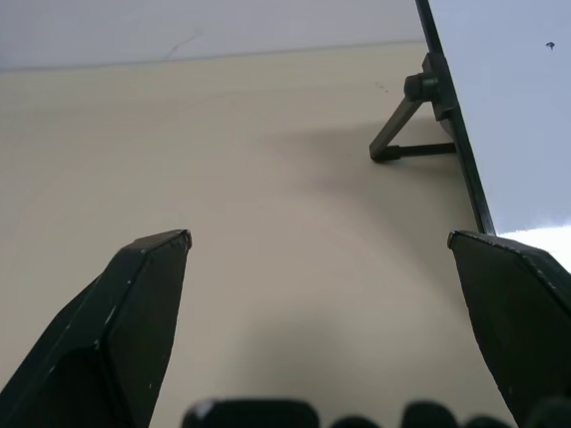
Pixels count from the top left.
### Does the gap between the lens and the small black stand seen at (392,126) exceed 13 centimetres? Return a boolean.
true

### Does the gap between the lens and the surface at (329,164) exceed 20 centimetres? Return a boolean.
true

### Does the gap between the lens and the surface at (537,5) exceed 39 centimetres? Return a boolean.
false

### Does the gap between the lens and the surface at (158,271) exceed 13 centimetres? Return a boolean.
false

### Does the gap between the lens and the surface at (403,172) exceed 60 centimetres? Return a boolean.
false

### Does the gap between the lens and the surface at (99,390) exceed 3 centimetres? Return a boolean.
true

